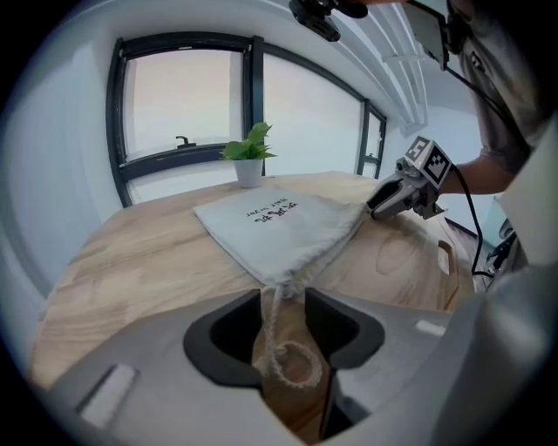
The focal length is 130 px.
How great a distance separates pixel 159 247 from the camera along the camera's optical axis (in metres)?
0.166

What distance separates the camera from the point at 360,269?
138 mm

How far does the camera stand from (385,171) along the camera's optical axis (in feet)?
6.976

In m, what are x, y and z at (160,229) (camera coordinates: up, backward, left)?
(-0.010, -0.213, 0.243)

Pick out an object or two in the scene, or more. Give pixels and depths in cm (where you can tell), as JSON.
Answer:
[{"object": "bag", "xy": [279, 227]}, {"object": "small potted plant", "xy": [248, 161], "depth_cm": 40.0}]

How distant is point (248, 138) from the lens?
1.179ft

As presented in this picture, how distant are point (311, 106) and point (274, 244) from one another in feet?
4.752

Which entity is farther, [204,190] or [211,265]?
[204,190]

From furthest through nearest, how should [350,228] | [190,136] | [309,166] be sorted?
[309,166]
[190,136]
[350,228]

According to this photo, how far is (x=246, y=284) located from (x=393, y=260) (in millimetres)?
192

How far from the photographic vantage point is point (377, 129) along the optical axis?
176.7cm

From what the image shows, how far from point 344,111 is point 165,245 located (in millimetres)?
2028

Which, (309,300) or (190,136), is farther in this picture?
(190,136)

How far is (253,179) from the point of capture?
1.468 feet

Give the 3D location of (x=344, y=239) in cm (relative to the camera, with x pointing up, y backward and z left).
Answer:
(-2.2, -18.4, -9.5)

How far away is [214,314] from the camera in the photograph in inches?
2.38

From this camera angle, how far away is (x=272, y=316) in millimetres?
99
